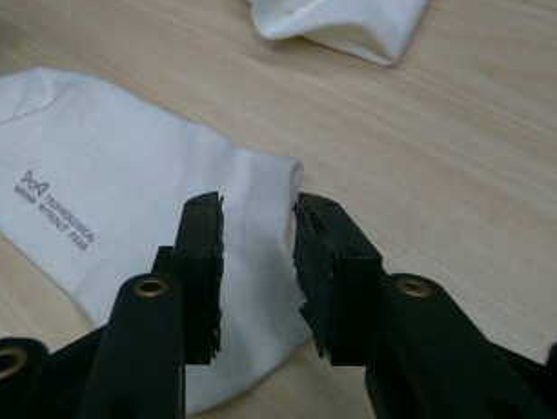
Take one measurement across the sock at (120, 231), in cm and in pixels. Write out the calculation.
True span ~ 8.1 cm
Edge pixels: (65, 289), (216, 133)
Span in the image = sqrt((216 - 65)**2 + (289 - 133)**2) = 217 px
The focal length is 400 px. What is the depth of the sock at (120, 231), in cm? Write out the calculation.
Depth = focal length * true span / span in the image = 400 * 8.1 / 217 = 14.9 cm
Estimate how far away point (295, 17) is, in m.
0.168
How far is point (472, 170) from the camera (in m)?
0.143
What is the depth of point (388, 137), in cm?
15.4
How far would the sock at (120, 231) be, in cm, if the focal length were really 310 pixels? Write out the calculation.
Depth = focal length * true span / span in the image = 310 * 8.1 / 217 = 11.6 cm
